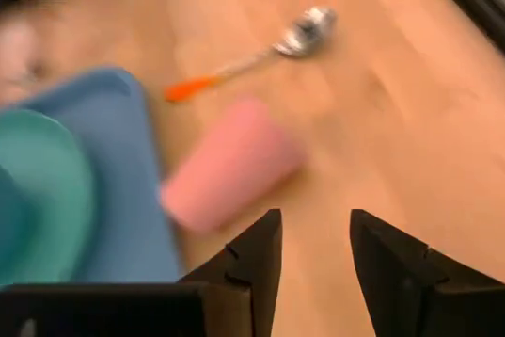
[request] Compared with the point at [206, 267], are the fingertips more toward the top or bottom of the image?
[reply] top
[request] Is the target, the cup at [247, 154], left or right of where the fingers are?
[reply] left
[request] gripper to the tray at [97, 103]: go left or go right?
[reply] left
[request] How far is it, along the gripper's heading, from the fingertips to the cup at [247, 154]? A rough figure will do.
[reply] around 14 centimetres
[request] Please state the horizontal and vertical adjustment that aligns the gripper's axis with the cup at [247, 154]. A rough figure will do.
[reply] left: 4 centimetres, down: 2 centimetres
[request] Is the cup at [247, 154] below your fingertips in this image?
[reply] no
